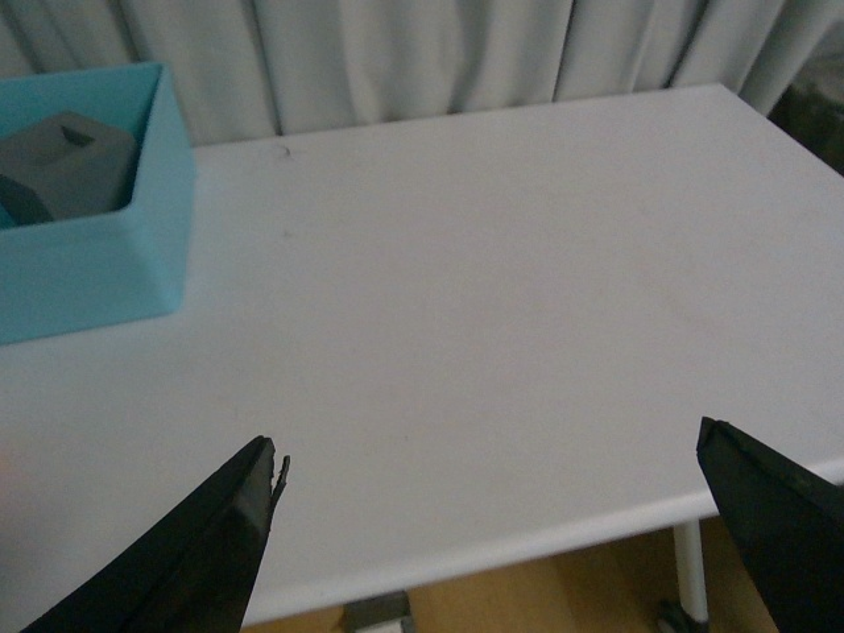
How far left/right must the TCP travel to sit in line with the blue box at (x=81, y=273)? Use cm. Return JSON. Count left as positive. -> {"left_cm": 24.3}
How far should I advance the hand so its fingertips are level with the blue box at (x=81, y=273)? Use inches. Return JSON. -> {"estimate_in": 9.8}
